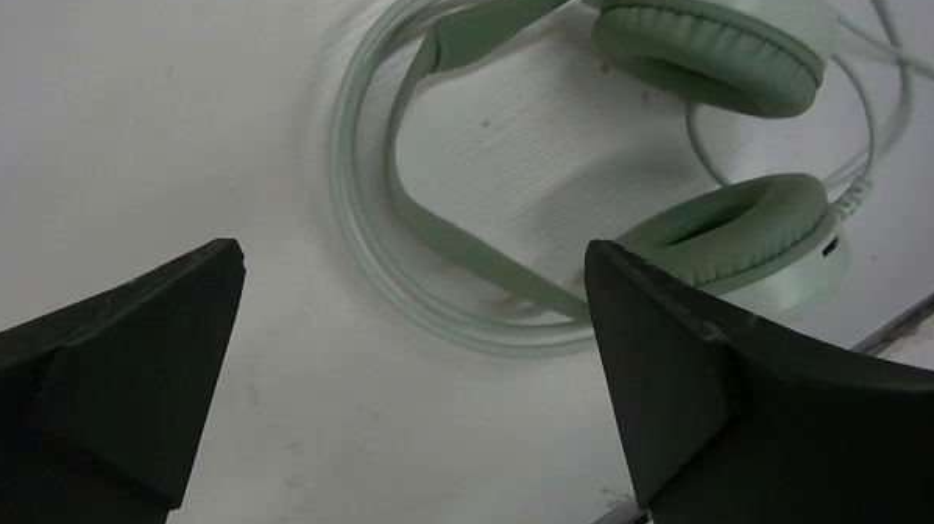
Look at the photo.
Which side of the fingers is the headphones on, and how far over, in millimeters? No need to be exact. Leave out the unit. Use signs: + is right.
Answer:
118
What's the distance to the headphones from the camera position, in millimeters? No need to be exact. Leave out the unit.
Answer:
242
